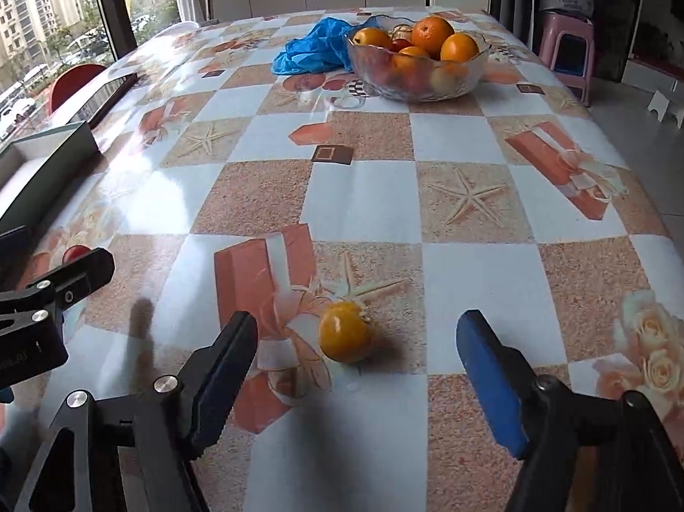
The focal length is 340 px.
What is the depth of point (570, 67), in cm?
130.6
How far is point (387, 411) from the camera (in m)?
0.112
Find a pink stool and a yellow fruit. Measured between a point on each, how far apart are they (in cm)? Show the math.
Pink stool: at (569, 37), depth ≈ 118.9 cm
Yellow fruit: at (344, 333), depth ≈ 11.4 cm
Difference across the image ≈ 141.9 cm
Depth difference = 118.9 − 11.4 = 107.5 cm
Total distance = √(difference across the image² + depth difference²) = √(141.9² + 107.5²) = 178.0 cm
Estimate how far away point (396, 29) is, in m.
0.289
